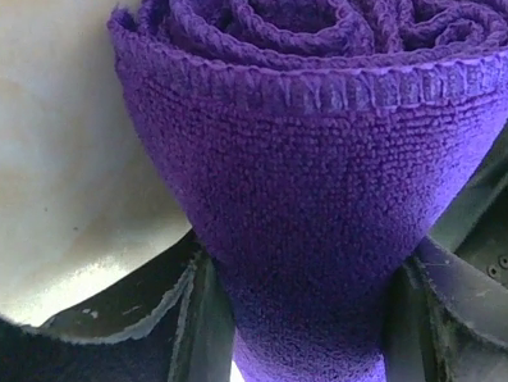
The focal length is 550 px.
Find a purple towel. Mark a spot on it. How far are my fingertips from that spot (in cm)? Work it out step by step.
Where the fingertips would meet: at (307, 212), depth ≈ 14.9 cm
Purple towel: at (326, 63), depth ≈ 7.6 cm
Forward = object depth − fingertip depth = 7.6 − 14.9 = -7.3 cm
Right of the fingertips ≈ 0.3 cm
Down from the fingertips ≈ -3.0 cm
Total distance = √(forward² + right² + down²) = √((-7.3)² + 0.3² + (-3.0)²) = 7.9 cm
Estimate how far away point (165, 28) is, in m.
0.092
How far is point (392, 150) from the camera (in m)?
0.078
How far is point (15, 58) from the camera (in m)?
0.089
